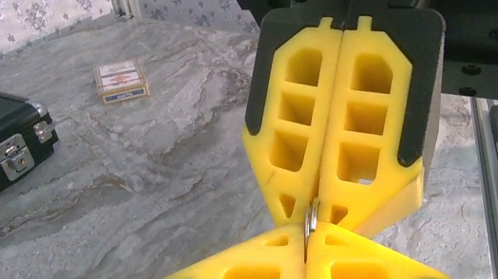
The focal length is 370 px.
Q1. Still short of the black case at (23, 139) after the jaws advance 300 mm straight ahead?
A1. No

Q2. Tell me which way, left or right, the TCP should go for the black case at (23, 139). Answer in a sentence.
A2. I'm going with left.

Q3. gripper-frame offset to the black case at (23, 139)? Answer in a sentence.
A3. It's 266 mm left, 111 mm down and 232 mm forward in the gripper's frame.

